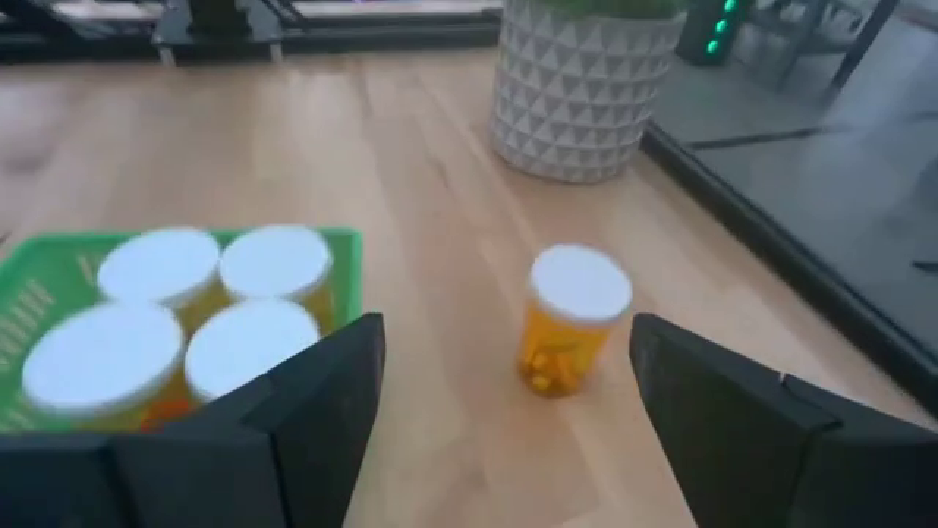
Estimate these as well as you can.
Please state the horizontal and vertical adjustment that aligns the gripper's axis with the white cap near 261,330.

85mm to the left, then 28mm down

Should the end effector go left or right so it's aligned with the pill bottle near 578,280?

right

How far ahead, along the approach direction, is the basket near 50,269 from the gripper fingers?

105mm

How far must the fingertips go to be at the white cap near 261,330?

107mm

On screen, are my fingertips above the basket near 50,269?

no

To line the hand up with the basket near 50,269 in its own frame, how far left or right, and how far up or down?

201mm to the left, then 23mm down

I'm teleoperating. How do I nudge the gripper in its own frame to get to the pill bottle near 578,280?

39mm to the right, then 26mm down, then 99mm forward

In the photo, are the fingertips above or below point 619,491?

above

